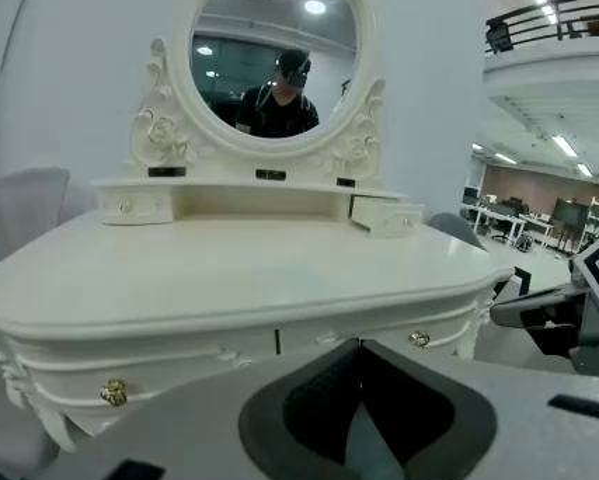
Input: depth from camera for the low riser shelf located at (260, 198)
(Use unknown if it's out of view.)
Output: about 53.0 centimetres
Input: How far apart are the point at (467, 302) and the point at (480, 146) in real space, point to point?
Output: about 577.5 centimetres
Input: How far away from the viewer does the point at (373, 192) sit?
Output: about 48.1 centimetres
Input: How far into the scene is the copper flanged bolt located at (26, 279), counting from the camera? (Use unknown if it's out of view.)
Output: unknown
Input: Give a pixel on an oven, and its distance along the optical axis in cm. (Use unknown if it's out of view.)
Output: unknown
